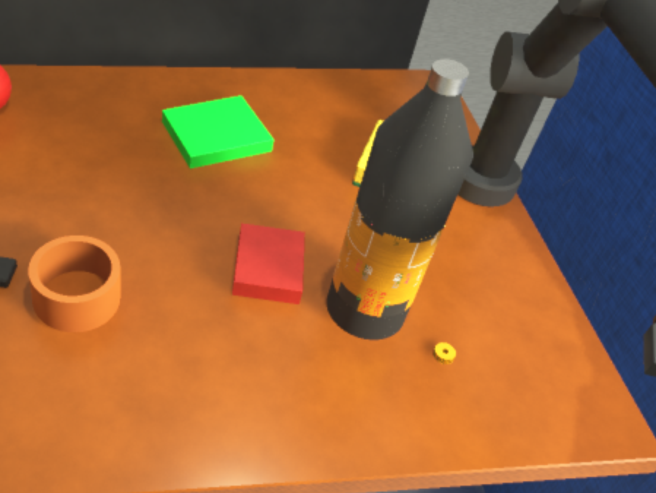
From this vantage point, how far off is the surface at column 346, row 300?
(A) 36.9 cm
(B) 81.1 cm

(B) 81.1 cm

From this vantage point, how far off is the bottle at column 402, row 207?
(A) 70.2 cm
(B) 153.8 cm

(A) 70.2 cm

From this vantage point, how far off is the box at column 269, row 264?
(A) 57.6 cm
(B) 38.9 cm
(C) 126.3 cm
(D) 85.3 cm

(D) 85.3 cm

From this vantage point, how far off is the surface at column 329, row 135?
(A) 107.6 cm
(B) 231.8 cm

(A) 107.6 cm

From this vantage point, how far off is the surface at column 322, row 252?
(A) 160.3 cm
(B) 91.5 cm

(B) 91.5 cm

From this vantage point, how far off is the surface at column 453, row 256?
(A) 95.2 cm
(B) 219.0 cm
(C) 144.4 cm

(A) 95.2 cm

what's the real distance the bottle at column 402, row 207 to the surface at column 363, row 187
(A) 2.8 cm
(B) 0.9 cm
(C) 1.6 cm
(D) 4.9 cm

(D) 4.9 cm

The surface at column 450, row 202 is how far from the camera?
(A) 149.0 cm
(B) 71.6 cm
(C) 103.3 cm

(B) 71.6 cm

